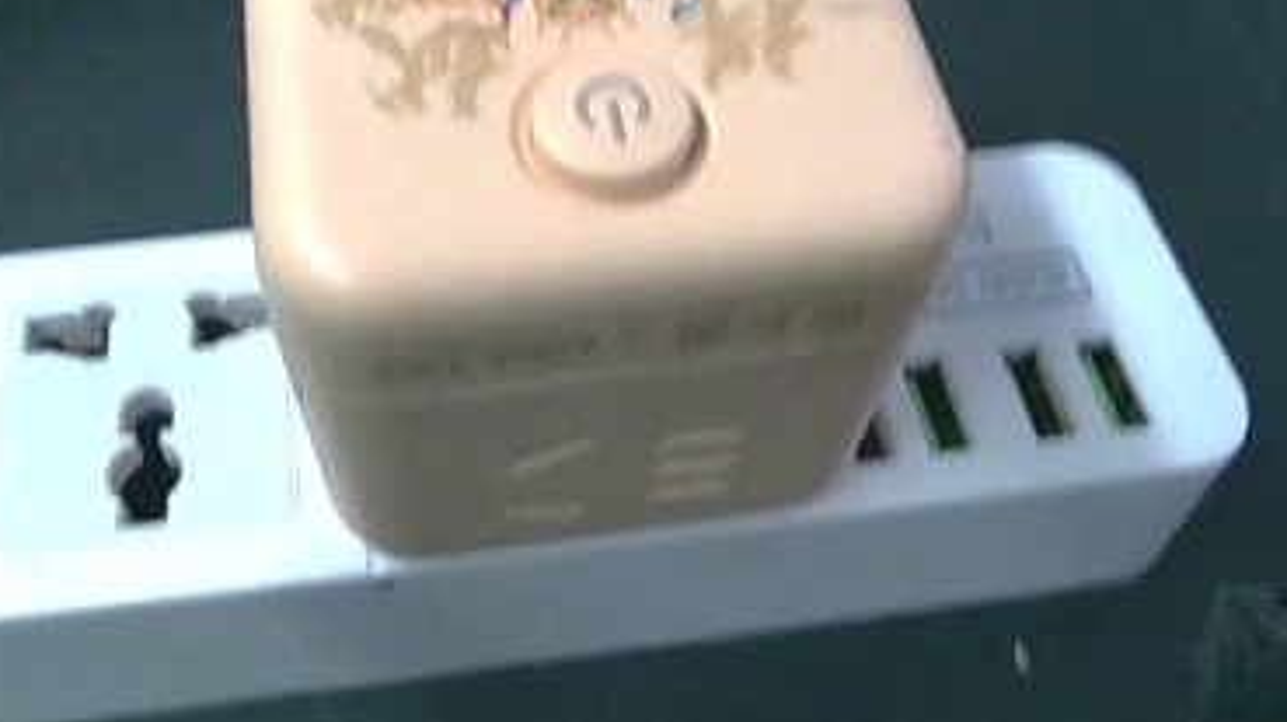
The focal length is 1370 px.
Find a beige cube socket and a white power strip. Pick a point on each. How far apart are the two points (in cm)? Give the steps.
Beige cube socket: pixel (615, 155), depth ≈ 10.2 cm
White power strip: pixel (1065, 413), depth ≈ 15.8 cm
Gap in the image plane ≈ 6.3 cm
Depth gap = 15.8 − 10.2 = 5.6 cm
Straight-line distance = √(gap in the image plane² + depth gap²) = √(6.3² + 5.6²) = 8.4 cm
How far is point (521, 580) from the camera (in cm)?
14.9
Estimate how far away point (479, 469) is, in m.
0.120
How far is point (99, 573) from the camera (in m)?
0.144
